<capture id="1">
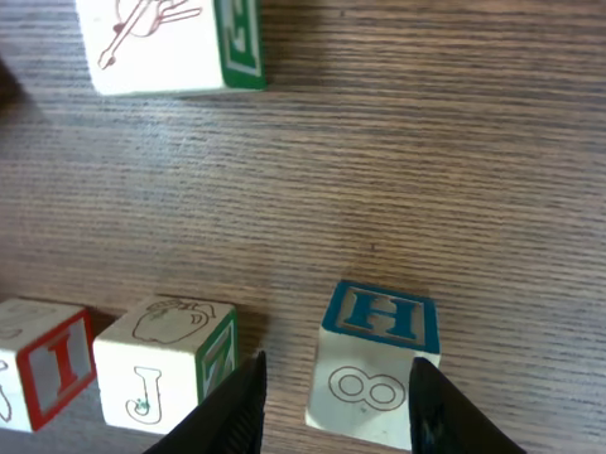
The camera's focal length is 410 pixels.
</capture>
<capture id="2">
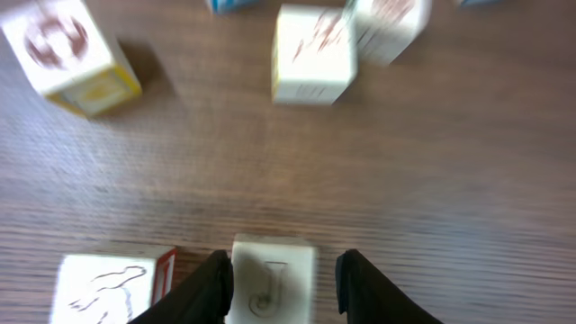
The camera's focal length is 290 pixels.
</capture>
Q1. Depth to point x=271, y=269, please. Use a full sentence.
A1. From the viewpoint of this photo, point x=271, y=269 is 4.1 in away.

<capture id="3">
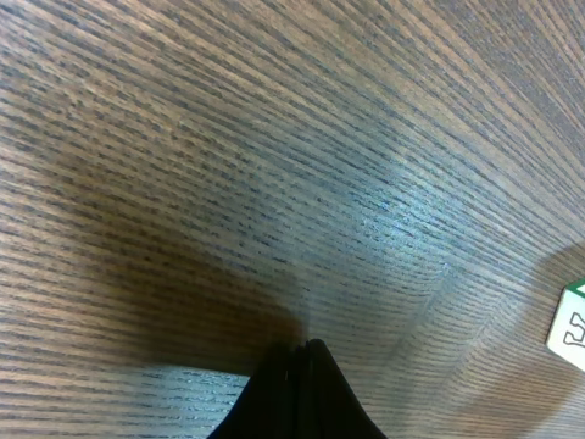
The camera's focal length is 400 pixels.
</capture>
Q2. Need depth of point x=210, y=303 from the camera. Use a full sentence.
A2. The distance from the camera to point x=210, y=303 is 3.3 in.

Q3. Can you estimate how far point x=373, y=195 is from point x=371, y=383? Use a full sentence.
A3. The distance of point x=371, y=383 from point x=373, y=195 is about 2.5 in.

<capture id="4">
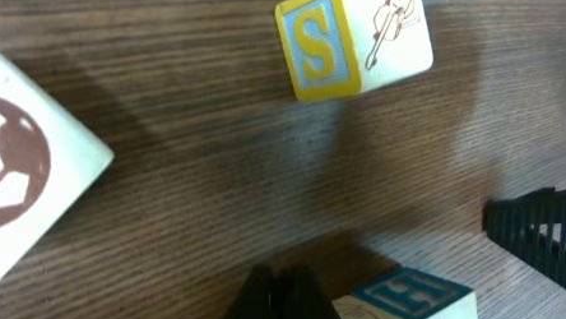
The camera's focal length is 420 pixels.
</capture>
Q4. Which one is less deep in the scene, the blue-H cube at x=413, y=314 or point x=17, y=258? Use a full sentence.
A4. Of the blue-H cube at x=413, y=314 and point x=17, y=258, the shallower in depth is point x=17, y=258.

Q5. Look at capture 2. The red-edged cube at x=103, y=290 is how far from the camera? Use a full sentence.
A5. The red-edged cube at x=103, y=290 has a depth from the camera of 3.8 in.

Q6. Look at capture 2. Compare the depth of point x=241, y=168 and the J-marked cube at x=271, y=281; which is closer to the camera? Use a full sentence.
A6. Between point x=241, y=168 and the J-marked cube at x=271, y=281, the lens is nearest to the J-marked cube at x=271, y=281.

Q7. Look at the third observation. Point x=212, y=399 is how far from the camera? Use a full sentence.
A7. Point x=212, y=399 lies at roughly 3.7 in from the camera.

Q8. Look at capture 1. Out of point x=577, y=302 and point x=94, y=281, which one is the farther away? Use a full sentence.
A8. Comparing point x=94, y=281 and point x=577, y=302, the more distant object is point x=94, y=281.

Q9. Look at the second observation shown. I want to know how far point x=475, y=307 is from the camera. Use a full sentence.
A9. The estimated depth of point x=475, y=307 from the camera is 5.7 in.

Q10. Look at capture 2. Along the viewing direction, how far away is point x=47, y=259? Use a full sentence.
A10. The scene depth at point x=47, y=259 is 4.8 in.

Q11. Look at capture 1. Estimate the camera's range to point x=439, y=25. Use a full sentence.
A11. The camera's distance to point x=439, y=25 comes out to 3.9 in.

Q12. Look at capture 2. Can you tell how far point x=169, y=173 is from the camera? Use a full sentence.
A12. The camera's distance to point x=169, y=173 comes out to 5.3 in.

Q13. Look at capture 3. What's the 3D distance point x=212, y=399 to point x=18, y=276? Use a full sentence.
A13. The Euclidean distance from point x=212, y=399 to point x=18, y=276 measures 2.0 in.

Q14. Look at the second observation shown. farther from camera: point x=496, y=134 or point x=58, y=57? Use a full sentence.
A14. Of point x=496, y=134 and point x=58, y=57, the more remote from the camera is point x=496, y=134.

